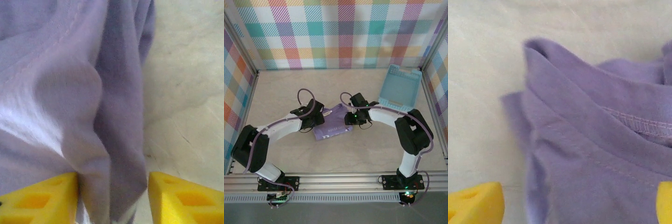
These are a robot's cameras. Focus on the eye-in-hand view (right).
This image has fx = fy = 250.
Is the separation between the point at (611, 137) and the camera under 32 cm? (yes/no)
Yes.

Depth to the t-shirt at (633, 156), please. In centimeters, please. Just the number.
13.5

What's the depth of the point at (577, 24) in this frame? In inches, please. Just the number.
6.0

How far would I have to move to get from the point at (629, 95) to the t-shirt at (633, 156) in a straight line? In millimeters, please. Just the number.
34

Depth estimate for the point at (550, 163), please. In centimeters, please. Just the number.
13.8

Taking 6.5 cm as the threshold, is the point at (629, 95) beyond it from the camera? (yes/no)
Yes.

